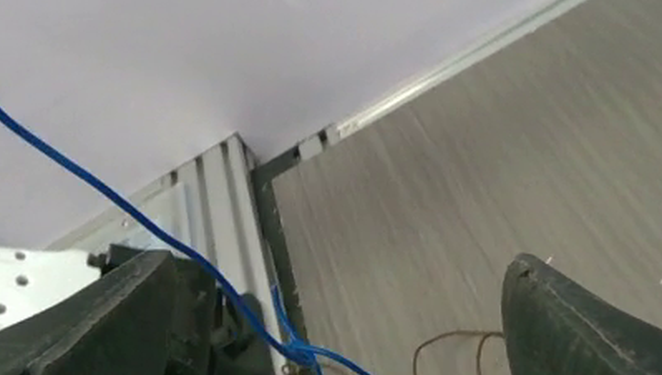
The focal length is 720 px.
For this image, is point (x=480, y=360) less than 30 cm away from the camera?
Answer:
No
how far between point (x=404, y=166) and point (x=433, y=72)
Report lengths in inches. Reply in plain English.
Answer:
Going straight from point (x=404, y=166) to point (x=433, y=72) covers 5.0 in.
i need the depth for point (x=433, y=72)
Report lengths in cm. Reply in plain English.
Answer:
Looking through the camera, point (x=433, y=72) is about 65.0 cm away.
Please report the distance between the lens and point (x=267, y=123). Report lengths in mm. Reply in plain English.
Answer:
The z-distance from the camera to point (x=267, y=123) is 714 mm.
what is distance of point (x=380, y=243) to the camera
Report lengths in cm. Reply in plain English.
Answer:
The camera is separated from point (x=380, y=243) by 52.7 cm.
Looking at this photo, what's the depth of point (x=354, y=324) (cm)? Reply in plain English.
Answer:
Measured from the camera, point (x=354, y=324) is 48.9 cm away.
